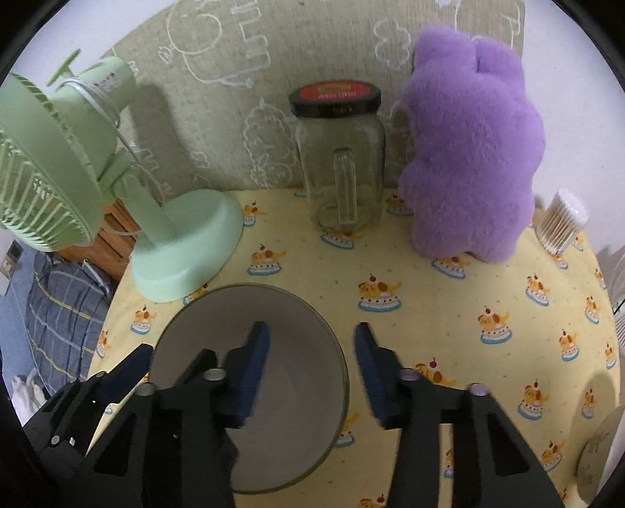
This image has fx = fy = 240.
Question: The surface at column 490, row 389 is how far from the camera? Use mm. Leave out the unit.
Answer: 137

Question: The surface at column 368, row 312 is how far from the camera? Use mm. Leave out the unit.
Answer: 196

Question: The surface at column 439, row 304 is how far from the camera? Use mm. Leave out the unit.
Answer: 188

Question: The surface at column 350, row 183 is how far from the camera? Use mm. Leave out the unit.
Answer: 177

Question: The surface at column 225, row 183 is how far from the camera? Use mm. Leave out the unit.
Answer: 319

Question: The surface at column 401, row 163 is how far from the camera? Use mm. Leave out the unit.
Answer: 251

